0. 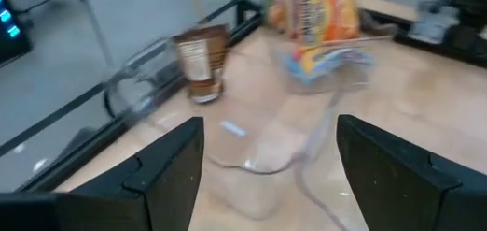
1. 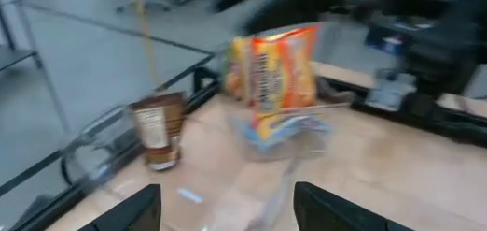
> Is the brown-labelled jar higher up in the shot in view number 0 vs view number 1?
Yes
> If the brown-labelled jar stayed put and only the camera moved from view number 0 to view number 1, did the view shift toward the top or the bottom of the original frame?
The top
